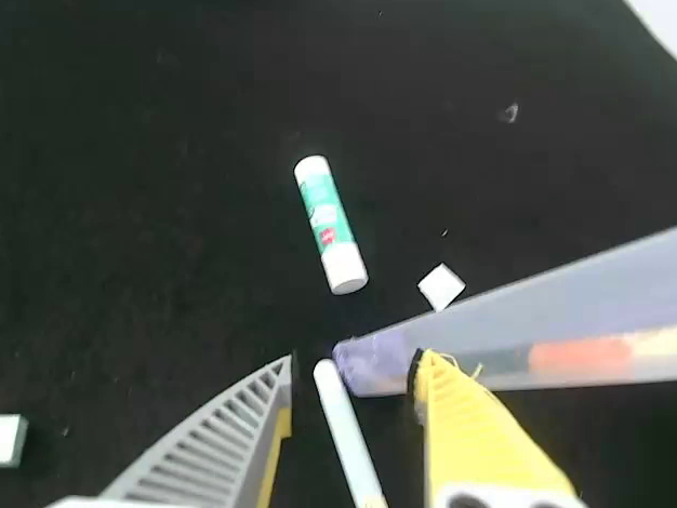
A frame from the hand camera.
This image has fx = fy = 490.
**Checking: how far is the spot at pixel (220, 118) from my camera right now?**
roughly 29.5 cm

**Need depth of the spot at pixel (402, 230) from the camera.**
roughly 29.7 cm

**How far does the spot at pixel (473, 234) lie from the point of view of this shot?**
roughly 31.2 cm

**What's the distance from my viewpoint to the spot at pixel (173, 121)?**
roughly 28.4 cm

